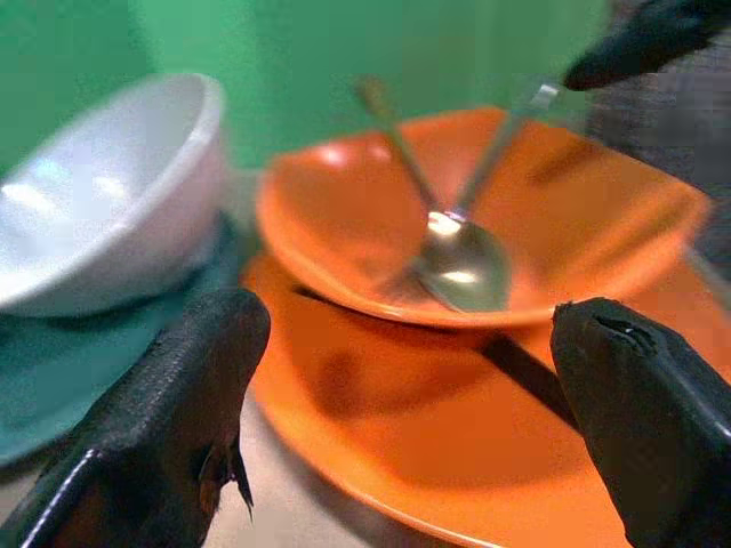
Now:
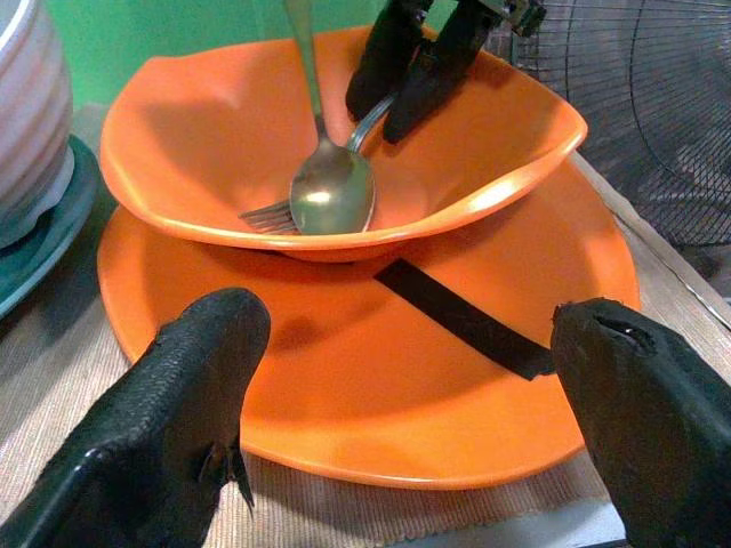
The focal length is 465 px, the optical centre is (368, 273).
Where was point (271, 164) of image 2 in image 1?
[384, 237]
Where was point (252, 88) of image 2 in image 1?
[373, 169]
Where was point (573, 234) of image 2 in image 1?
[678, 326]
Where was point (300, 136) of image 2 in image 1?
[411, 212]
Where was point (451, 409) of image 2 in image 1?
[551, 487]
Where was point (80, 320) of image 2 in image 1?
hidden
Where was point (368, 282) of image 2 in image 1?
[470, 354]
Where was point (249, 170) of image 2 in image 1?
[365, 241]
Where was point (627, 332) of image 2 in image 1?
on the gripper
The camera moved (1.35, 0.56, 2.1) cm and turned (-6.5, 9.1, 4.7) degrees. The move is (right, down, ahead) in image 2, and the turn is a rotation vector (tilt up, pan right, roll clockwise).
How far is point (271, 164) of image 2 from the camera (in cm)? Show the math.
Same point in image 1: (384, 237)
Lens distortion: small
With the camera's turn undone = (384, 237) rotated by (6.5, -9.1, -4.7) degrees = (304, 185)
Shift in x = 304 − 271 = 33 px
Pixels from centre = 304 − 368 = -64 px
Depth = (focal length × move right − pixels from centre × move ahead) ÷ shift = (465 × 1.35 − (-64) × 2.1) ÷ 33 = (627.75 − (-134.4)) ÷ 33 = 762.15 ÷ 33 = 23.1 cm
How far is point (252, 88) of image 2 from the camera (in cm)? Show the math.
Same point in image 1: (373, 169)
Lens distortion: small
With the camera's turn undone = (373, 169) rotated by (6.5, -9.1, -4.7) degrees = (286, 113)
Shift in x = 286 − 252 = 34 px
Pixels from centre = 286 − 368 = -82 px
Depth = (focal length × move right − pixels from centre × move ahead) ÷ shift = (465 × 1.35 − (-82) × 2.1) ÷ 34 = (627.75 − (-172.2)) ÷ 34 = 799.95 ÷ 34 = 23.5 cm
